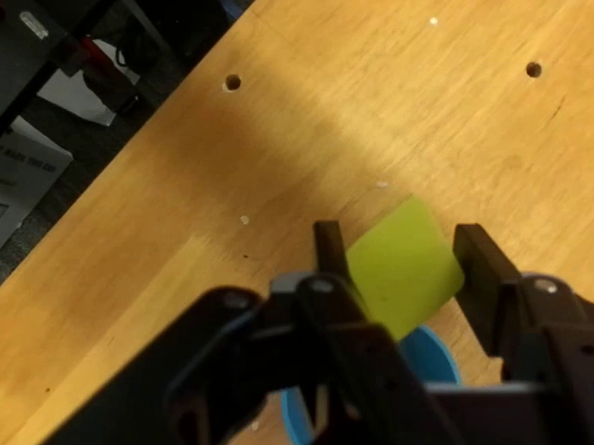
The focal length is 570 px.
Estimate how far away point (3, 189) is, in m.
0.94
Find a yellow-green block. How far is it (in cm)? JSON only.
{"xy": [406, 272], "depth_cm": 16.5}
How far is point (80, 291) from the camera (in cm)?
33.0
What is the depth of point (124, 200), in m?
0.33
